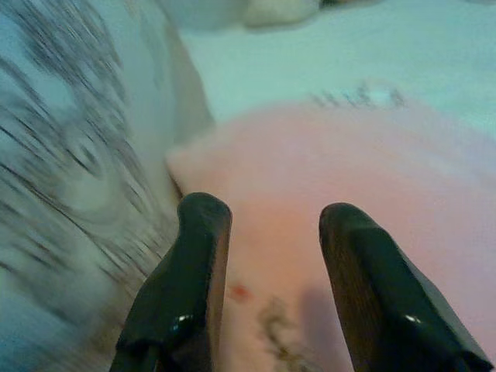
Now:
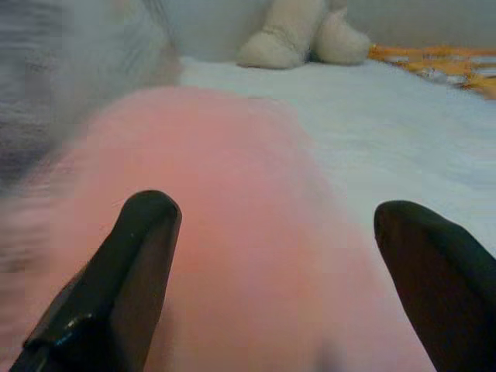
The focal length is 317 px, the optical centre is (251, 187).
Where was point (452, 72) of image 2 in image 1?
out of view
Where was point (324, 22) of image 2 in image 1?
out of view
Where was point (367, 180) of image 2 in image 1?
out of view
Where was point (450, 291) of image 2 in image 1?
on the gripper
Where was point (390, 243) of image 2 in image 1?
on the gripper
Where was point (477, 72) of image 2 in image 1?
out of view
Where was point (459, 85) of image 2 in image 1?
out of view
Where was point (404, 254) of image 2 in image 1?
on the gripper
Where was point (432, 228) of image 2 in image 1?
on the gripper
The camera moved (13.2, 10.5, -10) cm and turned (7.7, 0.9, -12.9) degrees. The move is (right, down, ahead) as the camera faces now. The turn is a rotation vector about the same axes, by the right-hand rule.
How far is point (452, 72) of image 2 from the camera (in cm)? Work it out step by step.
In image 1: out of view, so can't triangulate
Depth by eye ≈ 105.8 cm
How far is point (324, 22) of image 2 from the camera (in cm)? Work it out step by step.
In image 1: out of view, so can't triangulate
Depth by eye ≈ 111.8 cm
